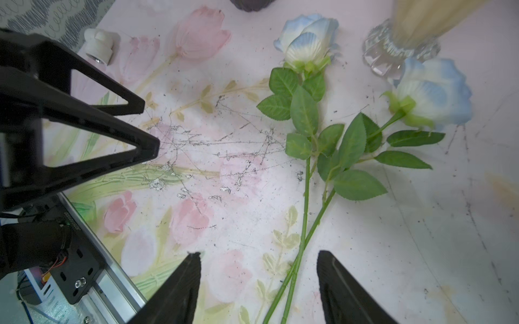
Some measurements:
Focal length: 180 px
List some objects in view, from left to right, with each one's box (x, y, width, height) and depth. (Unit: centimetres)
white plastic fitting: [84, 29, 30, 36], 34.6 cm
blue white artificial rose: [274, 14, 64, 58], 23.0 cm
clear glass vase: [362, 0, 124, 79], 19.3 cm
blue white artificial rose: [393, 58, 79, 71], 18.9 cm

